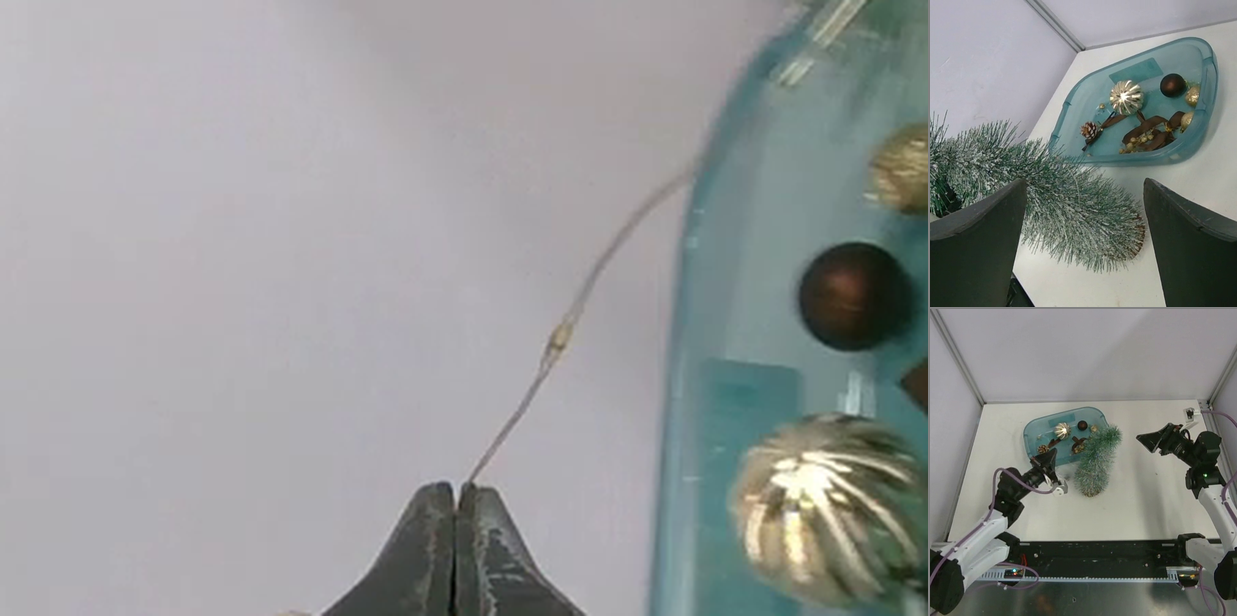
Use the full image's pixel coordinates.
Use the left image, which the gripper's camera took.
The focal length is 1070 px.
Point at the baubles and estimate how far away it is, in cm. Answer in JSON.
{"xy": [834, 508], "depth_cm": 38.6}
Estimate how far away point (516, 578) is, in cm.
10.5
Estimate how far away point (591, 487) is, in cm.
65.7
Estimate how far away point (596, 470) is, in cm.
65.7
